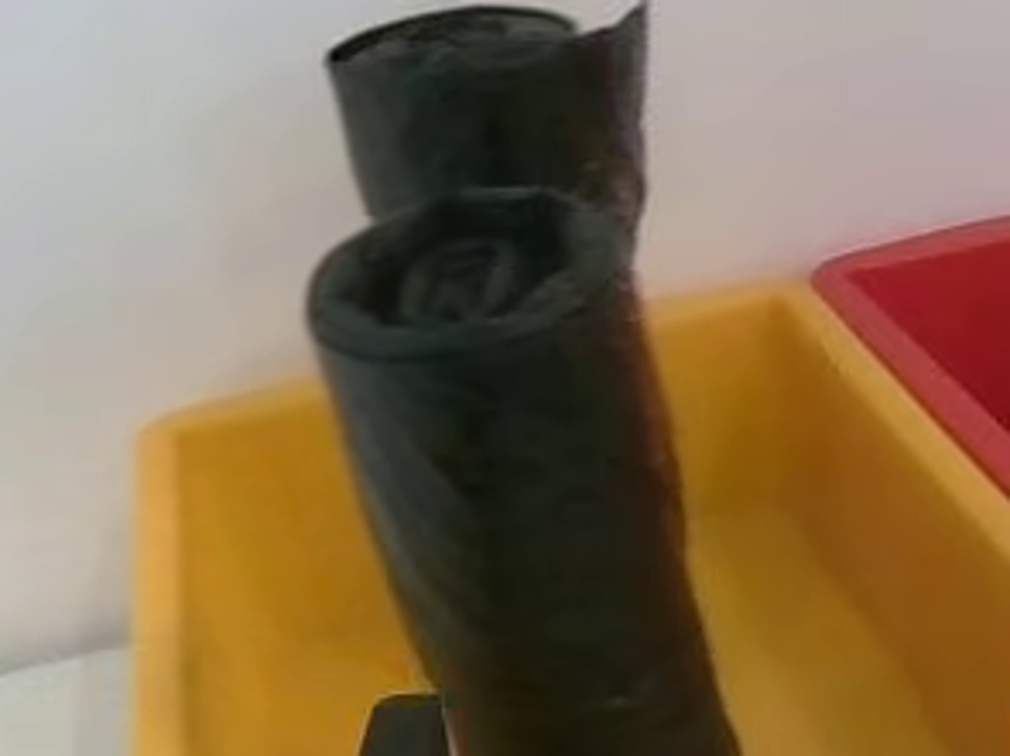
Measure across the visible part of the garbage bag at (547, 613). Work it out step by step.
Actual size ≈ 3.8 cm
Edges: (417, 642), (684, 584)
Size in pixels = √((684 - 417)² + (642 - 584)²) = 273 px
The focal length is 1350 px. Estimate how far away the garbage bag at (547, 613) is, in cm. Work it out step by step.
Depth = focal length · actual size / size in pixels = 1350 · 3.8 / 273 = 18.8 cm
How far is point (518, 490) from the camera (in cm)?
16.7
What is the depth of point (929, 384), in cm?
32.0
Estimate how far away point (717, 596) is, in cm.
37.2
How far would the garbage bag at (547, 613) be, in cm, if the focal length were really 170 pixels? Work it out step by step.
Depth = focal length · actual size / size in pixels = 170 · 3.8 / 273 = 2.4 cm
